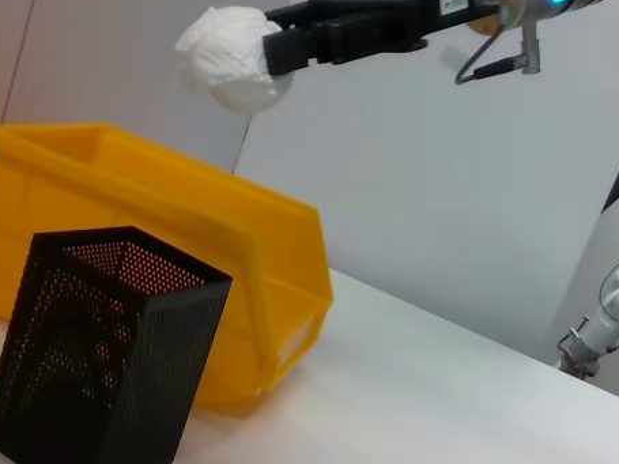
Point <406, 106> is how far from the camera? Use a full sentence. In this image, the depth of point <406, 106> is roughly 915 millimetres.
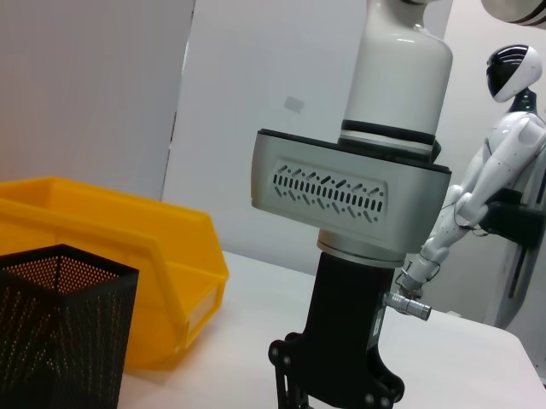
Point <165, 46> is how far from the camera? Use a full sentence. In this image, the depth of point <165, 46> is roughly 804 millimetres.
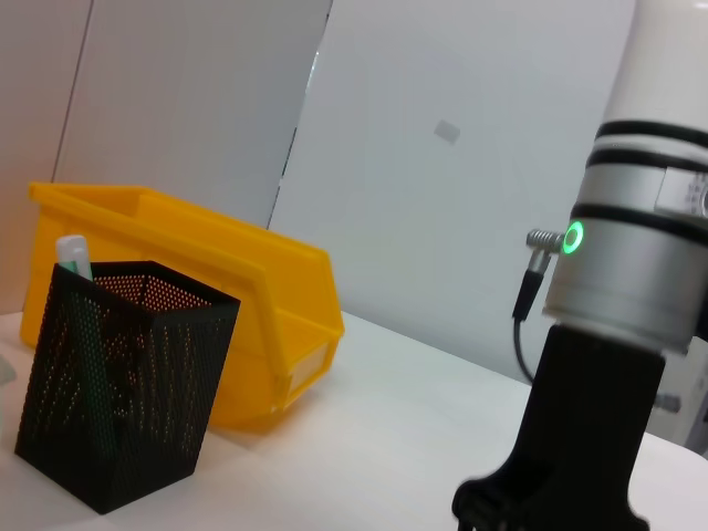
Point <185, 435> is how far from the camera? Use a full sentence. In this image, the depth of point <185, 435> is roughly 383 millimetres.
